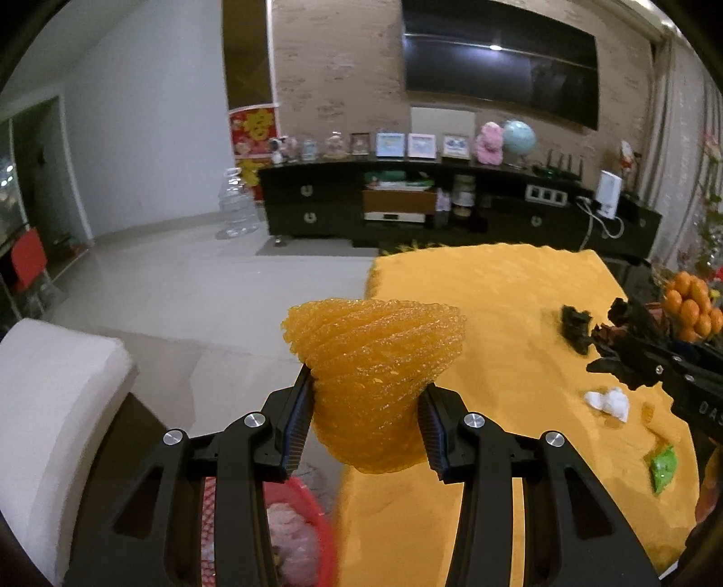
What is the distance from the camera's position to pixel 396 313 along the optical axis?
3.60 inches

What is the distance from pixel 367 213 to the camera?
1329 mm

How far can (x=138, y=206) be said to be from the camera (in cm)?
183.9

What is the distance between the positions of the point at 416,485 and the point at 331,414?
182mm

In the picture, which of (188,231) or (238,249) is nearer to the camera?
(238,249)

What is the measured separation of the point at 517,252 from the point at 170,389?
1070 mm

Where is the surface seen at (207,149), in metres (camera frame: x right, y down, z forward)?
(-1.086, -1.058, 1.535)

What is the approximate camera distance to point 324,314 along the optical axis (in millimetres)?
96

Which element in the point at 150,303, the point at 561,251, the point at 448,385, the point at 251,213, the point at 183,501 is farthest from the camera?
the point at 251,213

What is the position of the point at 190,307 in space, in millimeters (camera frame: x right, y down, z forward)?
(-769, 31, 1080)

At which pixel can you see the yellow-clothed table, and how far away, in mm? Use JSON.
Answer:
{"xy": [506, 294], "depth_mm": 423}

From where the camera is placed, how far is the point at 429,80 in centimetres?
107.7

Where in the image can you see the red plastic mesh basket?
(294,538)

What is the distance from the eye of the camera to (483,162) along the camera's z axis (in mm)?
1097

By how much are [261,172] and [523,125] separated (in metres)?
1.316

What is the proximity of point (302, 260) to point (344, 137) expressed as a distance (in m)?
0.636

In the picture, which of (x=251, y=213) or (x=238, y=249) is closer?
(x=238, y=249)

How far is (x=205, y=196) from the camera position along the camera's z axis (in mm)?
1772

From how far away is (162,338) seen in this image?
3.044 feet
